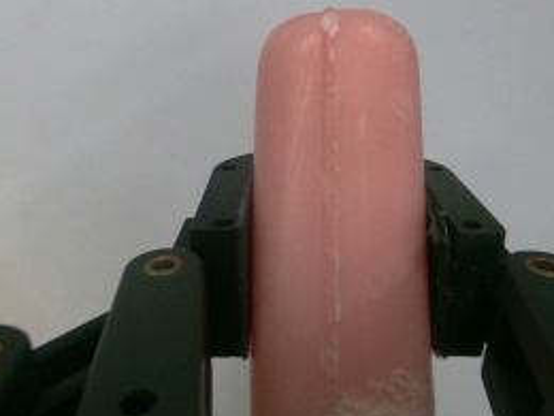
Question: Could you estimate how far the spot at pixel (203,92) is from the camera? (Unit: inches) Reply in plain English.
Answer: The camera sees the spot at pixel (203,92) at a depth of 9.0 in.

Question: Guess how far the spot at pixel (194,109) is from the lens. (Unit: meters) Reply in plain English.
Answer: The spot at pixel (194,109) has a depth from the camera of 0.226 m.

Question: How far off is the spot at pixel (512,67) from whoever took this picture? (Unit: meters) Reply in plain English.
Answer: The z-distance from the camera to the spot at pixel (512,67) is 0.234 m.

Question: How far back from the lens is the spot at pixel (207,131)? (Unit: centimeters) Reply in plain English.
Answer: The spot at pixel (207,131) sits 22.2 cm from the camera.

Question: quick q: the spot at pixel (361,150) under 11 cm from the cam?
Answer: yes

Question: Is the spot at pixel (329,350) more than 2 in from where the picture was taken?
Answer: yes

